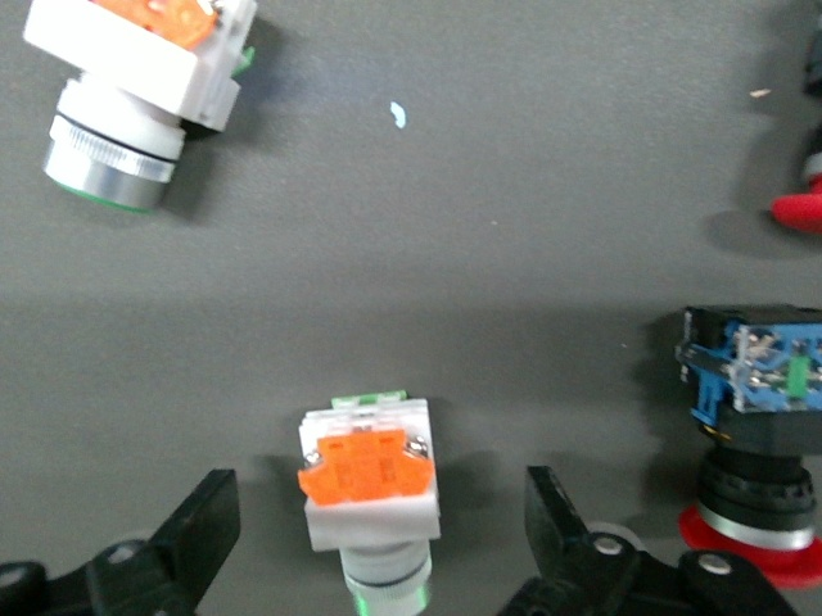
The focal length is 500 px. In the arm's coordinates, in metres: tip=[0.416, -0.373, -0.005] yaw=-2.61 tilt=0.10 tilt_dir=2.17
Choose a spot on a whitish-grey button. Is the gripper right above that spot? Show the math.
Whitish-grey button: pixel (370, 494)
Spot straight below the gripper: (383, 501)
Gap right in the picture ~ -0.002 m
Gap up in the picture ~ 0.017 m
Picture right, in the arm's axes = (cos(yaw), sin(yaw)) = (cos(-2.61), sin(-2.61)) = (-0.862, -0.507)
Picture up, in the arm's axes = (-sin(yaw), cos(yaw)) = (0.507, -0.862)
Move = gap right * picture right + gap up * picture up = -0.002 * (-0.862, -0.507) + 0.017 * (0.507, -0.862) = (0.010, -0.014) m
New position = tip + move = (0.416, -0.373) + (0.010, -0.014) = (0.426, -0.387) m
Length of the move = sqrt(0.010**2 + (-0.014)**2) = 0.017 m
Lined up (within 0.02 m)? 0.017 < 0.02, so yes
